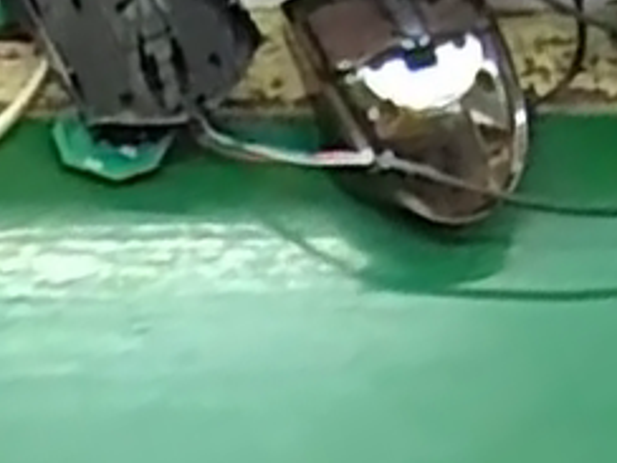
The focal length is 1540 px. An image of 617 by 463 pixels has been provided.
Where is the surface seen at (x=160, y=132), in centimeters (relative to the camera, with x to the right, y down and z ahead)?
(-4.6, -3.0, 47.7)

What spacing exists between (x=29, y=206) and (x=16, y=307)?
0.134ft

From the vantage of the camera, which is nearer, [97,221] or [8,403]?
[8,403]

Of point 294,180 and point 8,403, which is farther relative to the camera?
point 294,180

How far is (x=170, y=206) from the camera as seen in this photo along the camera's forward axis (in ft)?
1.576

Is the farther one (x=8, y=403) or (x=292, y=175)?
(x=292, y=175)

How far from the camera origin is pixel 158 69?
480 mm

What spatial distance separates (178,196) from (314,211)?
0.043 metres

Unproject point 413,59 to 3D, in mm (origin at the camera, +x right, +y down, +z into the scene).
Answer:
(32, -52, 465)

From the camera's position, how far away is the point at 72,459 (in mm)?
406

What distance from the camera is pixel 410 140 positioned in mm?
460

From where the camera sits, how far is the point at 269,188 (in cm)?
48.6

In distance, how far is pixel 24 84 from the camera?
0.496 meters

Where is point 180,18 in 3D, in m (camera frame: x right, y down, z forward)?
(-0.041, -0.068, 0.495)

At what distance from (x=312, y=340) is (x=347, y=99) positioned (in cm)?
7.8

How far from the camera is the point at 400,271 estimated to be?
475 mm

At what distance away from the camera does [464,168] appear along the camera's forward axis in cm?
45.7

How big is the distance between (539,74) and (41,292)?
190mm

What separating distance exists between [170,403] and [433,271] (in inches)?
3.94

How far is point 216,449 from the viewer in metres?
0.413

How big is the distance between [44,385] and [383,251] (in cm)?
11.7
